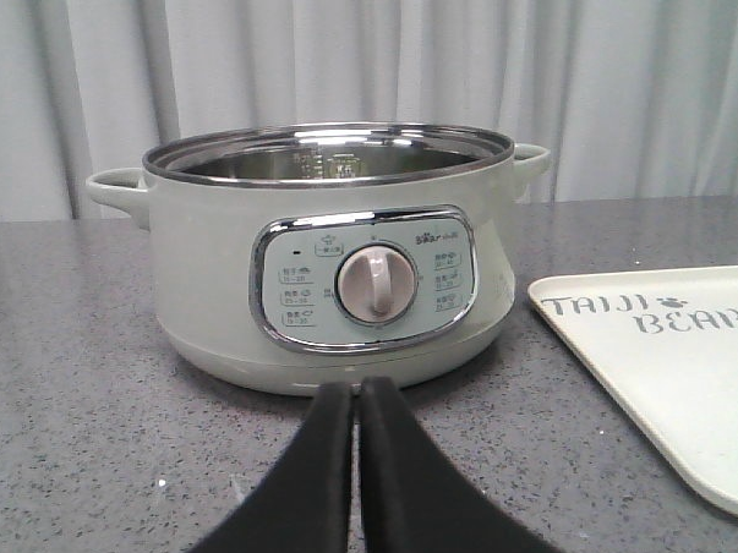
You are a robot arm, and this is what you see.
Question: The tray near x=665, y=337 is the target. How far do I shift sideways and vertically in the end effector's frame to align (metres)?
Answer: right by 0.22 m / down by 0.12 m

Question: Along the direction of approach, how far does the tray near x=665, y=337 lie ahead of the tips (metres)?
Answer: 0.26 m

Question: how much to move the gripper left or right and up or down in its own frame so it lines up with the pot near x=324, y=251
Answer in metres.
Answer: left by 0.01 m / down by 0.03 m

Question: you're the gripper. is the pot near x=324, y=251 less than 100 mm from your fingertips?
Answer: no

